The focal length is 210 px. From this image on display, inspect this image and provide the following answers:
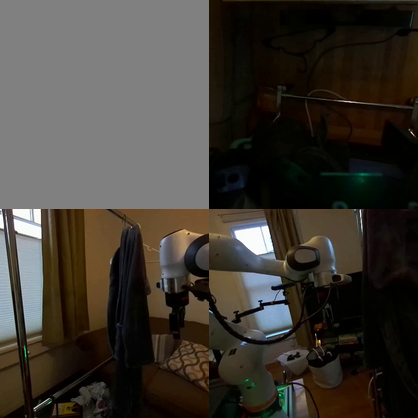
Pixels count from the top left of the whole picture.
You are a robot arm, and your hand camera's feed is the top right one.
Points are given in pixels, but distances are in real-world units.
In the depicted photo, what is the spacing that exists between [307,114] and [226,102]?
0.537 m

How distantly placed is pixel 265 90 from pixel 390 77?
2.362 feet

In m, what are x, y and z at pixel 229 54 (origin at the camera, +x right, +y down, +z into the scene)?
(-0.363, -0.217, 0.886)

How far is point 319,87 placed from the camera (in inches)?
50.75

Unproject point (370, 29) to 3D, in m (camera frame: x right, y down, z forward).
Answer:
(0.296, -0.398, 1.175)

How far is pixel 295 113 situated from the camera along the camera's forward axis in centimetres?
134.1

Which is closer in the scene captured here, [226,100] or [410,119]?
[226,100]

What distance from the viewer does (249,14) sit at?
114.9cm

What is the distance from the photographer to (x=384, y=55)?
120.7 cm

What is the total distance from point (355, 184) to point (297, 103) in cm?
123.4

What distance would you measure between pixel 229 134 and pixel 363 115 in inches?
29.89

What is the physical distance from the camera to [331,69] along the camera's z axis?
1.254m

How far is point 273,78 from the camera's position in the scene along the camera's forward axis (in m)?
1.296

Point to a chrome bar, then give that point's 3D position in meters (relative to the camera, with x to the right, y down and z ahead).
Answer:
(348, 101), at (0.197, -0.016, 1.274)

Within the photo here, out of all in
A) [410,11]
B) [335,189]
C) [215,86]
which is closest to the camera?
[335,189]

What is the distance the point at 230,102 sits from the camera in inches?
37.60

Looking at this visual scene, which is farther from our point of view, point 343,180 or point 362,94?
point 362,94

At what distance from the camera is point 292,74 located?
4.197 ft
